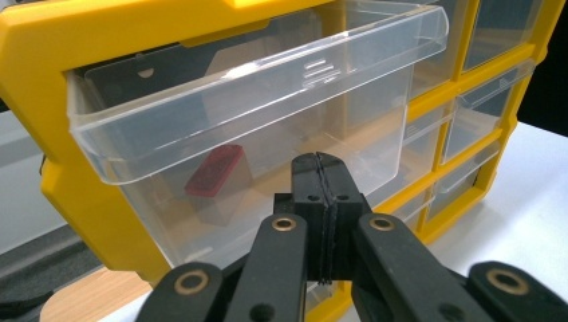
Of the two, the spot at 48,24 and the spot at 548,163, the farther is the spot at 548,163.
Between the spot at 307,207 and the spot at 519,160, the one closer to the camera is the spot at 307,207.
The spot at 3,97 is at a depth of 3.2 inches.
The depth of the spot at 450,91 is 9.1 inches.
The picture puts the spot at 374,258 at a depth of 2.5 inches.
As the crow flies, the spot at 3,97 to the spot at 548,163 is 24.0 inches.
